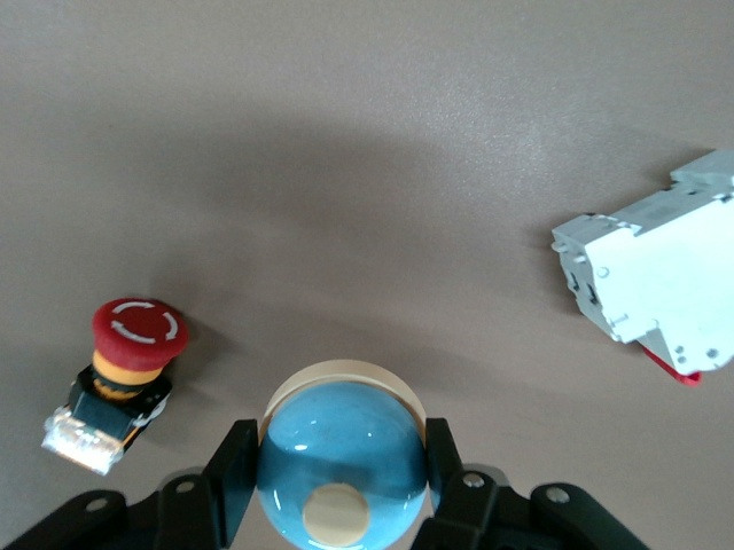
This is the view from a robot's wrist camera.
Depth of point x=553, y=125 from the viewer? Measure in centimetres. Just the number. 17.8
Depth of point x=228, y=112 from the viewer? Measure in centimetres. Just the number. 18.2
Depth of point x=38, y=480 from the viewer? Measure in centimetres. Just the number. 23.8
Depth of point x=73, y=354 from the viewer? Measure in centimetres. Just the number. 21.6
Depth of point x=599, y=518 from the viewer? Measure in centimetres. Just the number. 9.6
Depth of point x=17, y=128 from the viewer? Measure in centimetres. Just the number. 18.7
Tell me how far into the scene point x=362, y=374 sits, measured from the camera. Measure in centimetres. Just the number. 15.2
